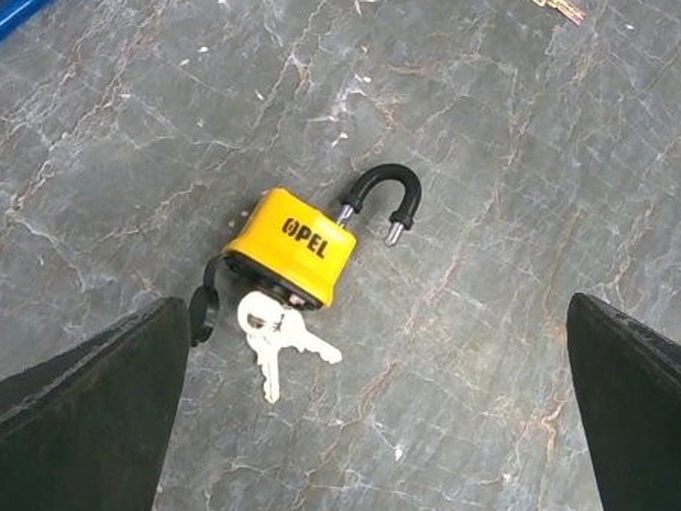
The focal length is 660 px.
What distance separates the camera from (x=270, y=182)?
0.304 meters

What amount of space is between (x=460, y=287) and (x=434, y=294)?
0.014 meters

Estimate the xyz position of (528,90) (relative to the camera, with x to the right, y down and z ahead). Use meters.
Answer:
(0.101, -0.089, 0.342)

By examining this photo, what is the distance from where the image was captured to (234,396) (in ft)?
0.962

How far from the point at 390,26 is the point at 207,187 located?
123 millimetres

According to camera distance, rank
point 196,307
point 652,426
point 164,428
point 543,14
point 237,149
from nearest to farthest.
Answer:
point 652,426 → point 164,428 → point 196,307 → point 237,149 → point 543,14

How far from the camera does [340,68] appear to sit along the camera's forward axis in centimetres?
31.6

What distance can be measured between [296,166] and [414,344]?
102mm

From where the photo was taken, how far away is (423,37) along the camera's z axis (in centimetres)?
32.9

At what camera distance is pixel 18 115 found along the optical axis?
279 millimetres

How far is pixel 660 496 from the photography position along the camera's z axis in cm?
9.7

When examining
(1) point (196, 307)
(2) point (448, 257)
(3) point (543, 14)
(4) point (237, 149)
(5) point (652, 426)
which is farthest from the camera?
(3) point (543, 14)

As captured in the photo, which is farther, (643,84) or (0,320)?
(643,84)

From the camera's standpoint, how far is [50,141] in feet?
0.924

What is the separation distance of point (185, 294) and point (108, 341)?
0.176 meters

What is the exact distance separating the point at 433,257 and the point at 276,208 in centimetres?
8.7

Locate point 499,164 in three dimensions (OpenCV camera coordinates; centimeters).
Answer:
(8.3, -4.7, 33.4)

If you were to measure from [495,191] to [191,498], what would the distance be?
0.202 meters

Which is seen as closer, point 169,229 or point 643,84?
point 169,229

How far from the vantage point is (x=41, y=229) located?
279 millimetres

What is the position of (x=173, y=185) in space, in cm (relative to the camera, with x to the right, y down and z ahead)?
(-7.3, -3.1, 29.3)

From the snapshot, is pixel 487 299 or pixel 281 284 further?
pixel 487 299

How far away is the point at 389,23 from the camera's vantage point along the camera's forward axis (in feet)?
1.064
